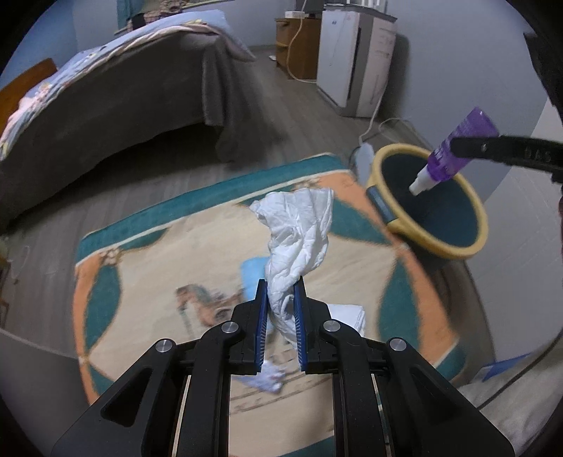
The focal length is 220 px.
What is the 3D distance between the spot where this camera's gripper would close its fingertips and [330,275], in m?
0.138

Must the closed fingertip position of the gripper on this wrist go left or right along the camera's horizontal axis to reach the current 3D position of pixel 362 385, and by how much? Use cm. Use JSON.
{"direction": "right", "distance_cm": 2.3}

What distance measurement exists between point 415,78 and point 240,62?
1.730m

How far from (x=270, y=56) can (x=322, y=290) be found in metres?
2.464

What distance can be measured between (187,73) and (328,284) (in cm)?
66.4

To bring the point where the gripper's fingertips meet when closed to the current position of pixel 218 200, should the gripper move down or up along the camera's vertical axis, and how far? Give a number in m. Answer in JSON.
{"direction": "up", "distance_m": 0.081}

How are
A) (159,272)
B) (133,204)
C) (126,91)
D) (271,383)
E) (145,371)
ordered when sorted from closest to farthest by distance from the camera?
1. (145,371)
2. (271,383)
3. (159,272)
4. (126,91)
5. (133,204)

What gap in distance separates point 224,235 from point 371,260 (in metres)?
0.196

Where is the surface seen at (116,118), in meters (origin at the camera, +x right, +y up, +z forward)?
(-0.560, 0.387, 0.497)

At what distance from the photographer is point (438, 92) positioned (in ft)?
1.844

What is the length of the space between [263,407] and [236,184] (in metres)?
0.301

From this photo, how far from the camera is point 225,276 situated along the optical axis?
0.839ft

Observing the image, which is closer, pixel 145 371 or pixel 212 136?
pixel 145 371

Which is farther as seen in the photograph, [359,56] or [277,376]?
[359,56]

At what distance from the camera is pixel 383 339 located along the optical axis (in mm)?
204

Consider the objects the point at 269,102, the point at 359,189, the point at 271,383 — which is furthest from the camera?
the point at 269,102

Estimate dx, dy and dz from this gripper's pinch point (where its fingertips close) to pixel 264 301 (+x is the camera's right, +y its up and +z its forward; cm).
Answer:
(-0.8, 0.2, -3.3)

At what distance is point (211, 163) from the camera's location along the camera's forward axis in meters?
0.718

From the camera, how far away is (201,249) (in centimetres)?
27.3

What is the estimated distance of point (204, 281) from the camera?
0.251m

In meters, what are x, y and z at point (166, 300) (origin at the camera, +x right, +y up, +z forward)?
(-0.145, -0.085, 0.234)

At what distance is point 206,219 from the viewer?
0.293 meters

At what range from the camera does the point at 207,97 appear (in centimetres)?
52.1

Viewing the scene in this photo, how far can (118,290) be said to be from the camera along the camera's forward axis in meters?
0.232

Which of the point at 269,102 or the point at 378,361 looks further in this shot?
the point at 269,102

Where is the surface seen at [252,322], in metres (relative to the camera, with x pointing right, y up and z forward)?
(-0.012, -0.036, 0.081)

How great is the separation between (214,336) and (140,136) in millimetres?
790
